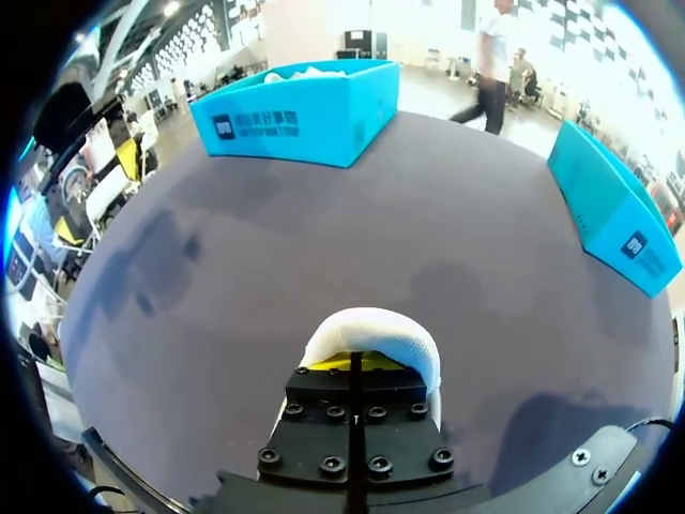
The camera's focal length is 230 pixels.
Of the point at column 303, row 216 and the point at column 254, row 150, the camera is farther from the point at column 254, row 150.
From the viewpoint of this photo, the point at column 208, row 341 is 0.177 m away.
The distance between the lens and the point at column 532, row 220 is 0.257 m.
